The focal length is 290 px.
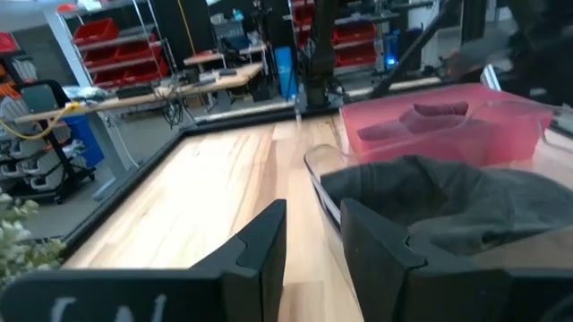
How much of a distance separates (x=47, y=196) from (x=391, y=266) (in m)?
3.65

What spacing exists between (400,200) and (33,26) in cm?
565.5

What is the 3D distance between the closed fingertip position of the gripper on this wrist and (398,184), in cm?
22.2

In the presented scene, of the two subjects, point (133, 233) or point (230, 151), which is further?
point (230, 151)

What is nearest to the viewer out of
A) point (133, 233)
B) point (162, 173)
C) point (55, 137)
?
point (133, 233)

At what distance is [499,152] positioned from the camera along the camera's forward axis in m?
0.38

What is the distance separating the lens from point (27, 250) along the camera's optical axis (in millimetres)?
173

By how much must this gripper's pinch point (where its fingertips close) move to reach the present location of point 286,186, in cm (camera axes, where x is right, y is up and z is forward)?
(-1.3, -1.7, 35.8)

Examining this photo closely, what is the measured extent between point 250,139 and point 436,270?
653 mm

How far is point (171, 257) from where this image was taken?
363 mm

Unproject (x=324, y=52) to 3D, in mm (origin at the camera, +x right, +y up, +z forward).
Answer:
(80, 252, 653)

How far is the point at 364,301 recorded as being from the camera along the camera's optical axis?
8.3cm

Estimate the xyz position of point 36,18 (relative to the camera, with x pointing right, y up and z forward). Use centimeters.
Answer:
(-357.9, 206.5, 407.0)

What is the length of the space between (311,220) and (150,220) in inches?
10.19

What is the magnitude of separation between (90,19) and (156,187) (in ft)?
16.72

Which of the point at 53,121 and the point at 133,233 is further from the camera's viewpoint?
the point at 53,121

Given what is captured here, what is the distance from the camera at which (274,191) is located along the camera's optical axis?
460 mm

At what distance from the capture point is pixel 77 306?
34 mm

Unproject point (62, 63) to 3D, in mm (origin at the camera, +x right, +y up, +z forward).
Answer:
(-3456, 1540, 4367)

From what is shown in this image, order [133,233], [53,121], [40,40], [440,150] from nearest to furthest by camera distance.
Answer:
1. [440,150]
2. [133,233]
3. [53,121]
4. [40,40]

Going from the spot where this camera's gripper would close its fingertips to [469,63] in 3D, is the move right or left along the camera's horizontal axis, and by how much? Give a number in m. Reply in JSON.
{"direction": "right", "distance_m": 0.155}

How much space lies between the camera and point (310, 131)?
2.189ft

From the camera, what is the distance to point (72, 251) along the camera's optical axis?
0.41m

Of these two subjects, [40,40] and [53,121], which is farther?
[40,40]

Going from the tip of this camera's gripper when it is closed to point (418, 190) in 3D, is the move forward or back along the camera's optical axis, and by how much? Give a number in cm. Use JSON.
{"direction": "forward", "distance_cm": 19.2}

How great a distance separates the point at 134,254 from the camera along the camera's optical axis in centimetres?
38.4

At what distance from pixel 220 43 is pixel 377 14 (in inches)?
93.57
